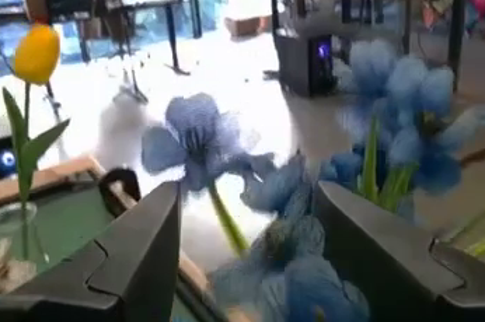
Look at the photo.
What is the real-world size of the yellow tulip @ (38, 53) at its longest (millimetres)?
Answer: 45
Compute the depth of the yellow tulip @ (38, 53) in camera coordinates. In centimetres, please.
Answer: 34.1
